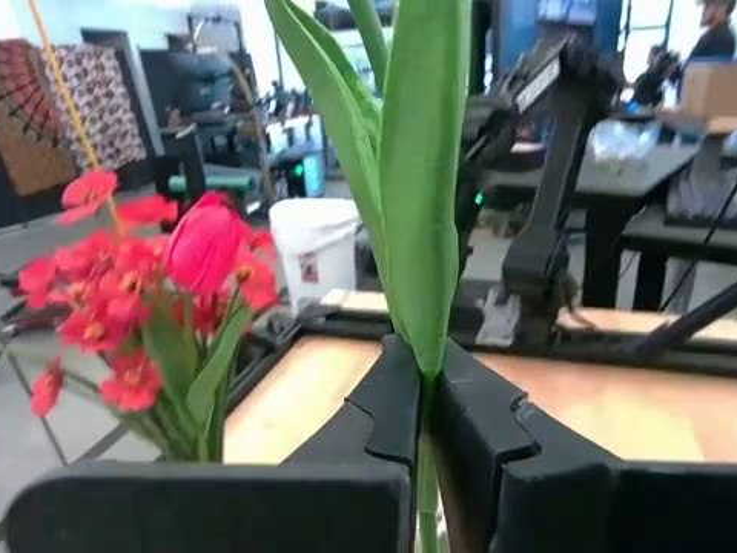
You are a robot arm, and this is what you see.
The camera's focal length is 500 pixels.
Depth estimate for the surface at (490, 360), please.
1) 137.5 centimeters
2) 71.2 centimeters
2)

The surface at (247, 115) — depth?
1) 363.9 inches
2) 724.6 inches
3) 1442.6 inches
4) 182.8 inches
4)

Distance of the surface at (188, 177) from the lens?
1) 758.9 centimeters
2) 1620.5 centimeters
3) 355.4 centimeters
3)

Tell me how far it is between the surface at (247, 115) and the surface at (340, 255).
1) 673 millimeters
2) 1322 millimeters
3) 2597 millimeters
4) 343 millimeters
3)

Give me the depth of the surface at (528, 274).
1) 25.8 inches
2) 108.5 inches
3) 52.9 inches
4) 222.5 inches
1)

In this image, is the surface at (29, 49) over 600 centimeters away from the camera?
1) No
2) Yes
1)

